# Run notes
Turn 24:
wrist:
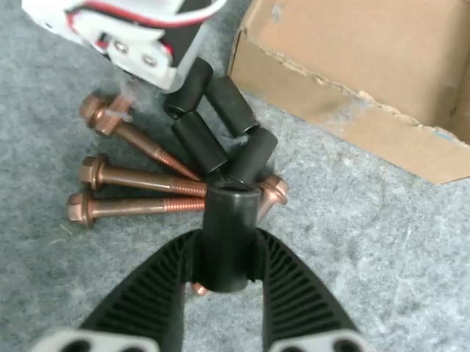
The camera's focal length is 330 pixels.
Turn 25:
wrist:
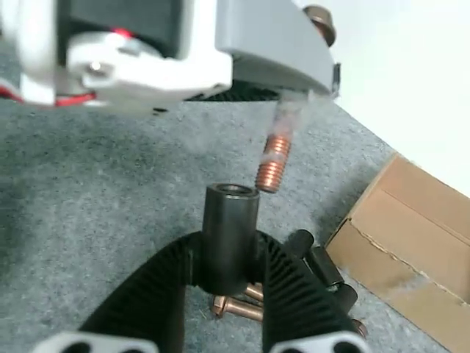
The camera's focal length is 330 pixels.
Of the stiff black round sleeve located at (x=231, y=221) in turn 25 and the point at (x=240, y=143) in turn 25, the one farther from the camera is the point at (x=240, y=143) in turn 25.
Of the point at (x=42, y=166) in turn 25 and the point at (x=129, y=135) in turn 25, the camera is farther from the point at (x=129, y=135) in turn 25.
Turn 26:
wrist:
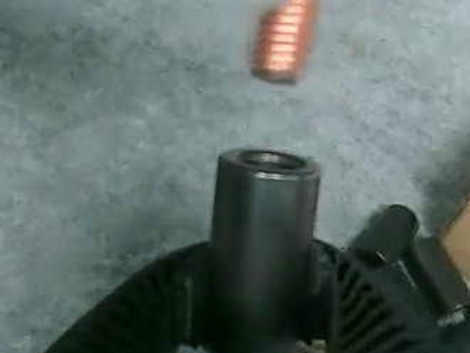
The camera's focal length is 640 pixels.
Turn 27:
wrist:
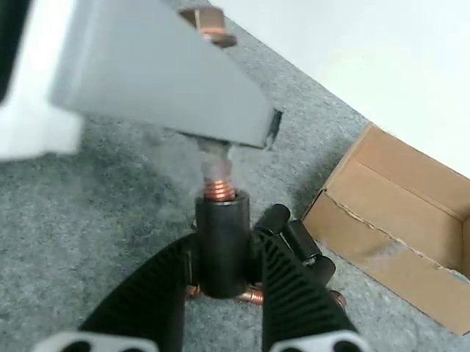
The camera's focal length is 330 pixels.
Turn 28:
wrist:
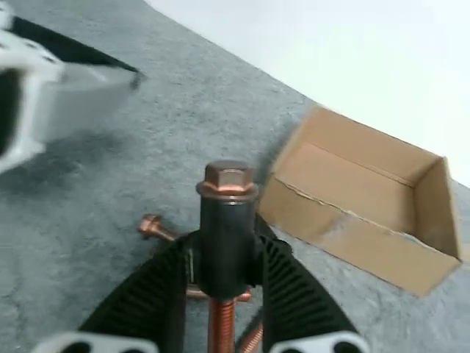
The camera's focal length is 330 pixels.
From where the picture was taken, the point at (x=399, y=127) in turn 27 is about 463 mm away.
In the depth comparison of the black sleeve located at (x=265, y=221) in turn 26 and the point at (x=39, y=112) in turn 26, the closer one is the black sleeve located at (x=265, y=221) in turn 26.
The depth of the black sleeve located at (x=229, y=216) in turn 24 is 114 mm.
